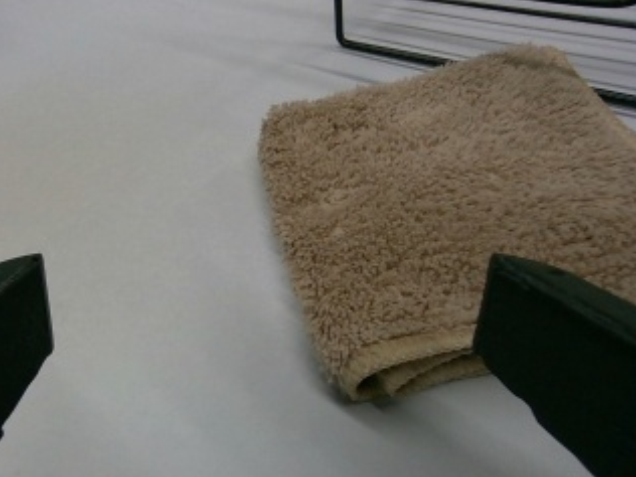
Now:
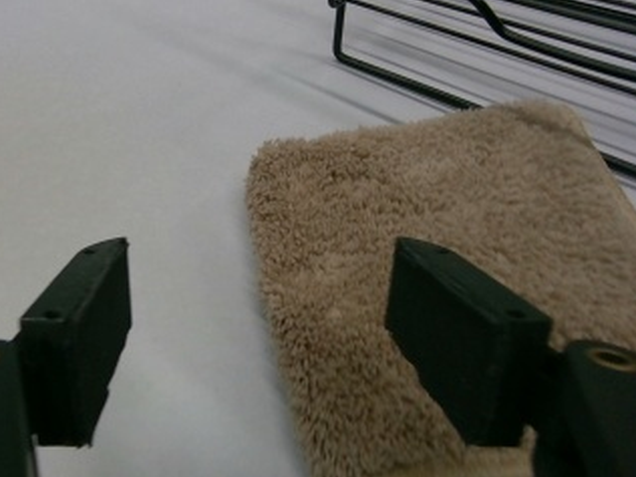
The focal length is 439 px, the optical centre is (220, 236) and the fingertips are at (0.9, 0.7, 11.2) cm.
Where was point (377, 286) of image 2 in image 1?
[376, 207]
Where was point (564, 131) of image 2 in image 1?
[549, 66]
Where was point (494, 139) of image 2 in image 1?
[482, 82]
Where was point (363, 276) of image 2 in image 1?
[363, 201]
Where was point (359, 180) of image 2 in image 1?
[359, 129]
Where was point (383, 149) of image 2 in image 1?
[379, 102]
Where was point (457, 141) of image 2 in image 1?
[449, 89]
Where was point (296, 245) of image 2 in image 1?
[303, 184]
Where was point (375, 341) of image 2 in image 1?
[374, 248]
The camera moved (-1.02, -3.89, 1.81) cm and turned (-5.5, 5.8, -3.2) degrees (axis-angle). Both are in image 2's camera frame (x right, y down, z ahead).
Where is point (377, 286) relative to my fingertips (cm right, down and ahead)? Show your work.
Match in image 1: (376, 207)
Lens distortion: small
With the camera's turn undone = (376, 207) rotated by (5.5, -5.8, 3.2) degrees = (331, 173)
Disparity in y = 173 - 286 = -113 px
Pixels from centre = 173 - 236 = -63 px
Depth = (focal length * move down - pixels from centre * move ahead) / disparity = (439 * (-3.89) - (-63) * 1.81) / (-113) = (-1707.71 - (-114.03)) / (-113) = -1593.68 / (-113) = 14.1 cm
Right of the camera = (x - centre x) * depth / focal length = (377 - 220) * 14.1 / 439 = 5.0 cm
Down from the camera = (y - centre y) * depth / focal length = (286 - 236) * 14.1 / 439 = 1.6 cm
From the fingertips = (right, down, depth) - fingertips = (5.0, 1.6, 14.1) - (0.9, 0.7, 11.2) = (4.1, 0.9, 2.9) cm
If I closed now, would that point be between the fingertips? no
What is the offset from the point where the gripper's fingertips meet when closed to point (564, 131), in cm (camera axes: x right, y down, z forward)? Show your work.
Match in image 1: (549, 66)
Lens distortion: small
With the camera's turn undone = (549, 66) rotated by (5.5, -5.8, 3.2) degrees = (505, 47)
Disparity in y = 47 - 131 = -84 px
Pixels from centre = 47 - 236 = -189 px
Depth = (focal length * move down - pixels from centre * move ahead) / disparity = (439 * (-3.89) - (-189) * 1.81) / (-84) = (-1707.71 - (-342.09)) / (-84) = -1365.62 / (-84) = 16.3 cm
Right of the camera ≈ 12.9 cm
Down from the camera ≈ -4.0 cm
From the fingertips = (right, down, depth) - fingertips = (12.9, -4.0, 16.3) - (0.9, 0.7, 11.2) = (12.0, -4.7, 5.1) cm
If I closed now, would that point be between the fingertips? no
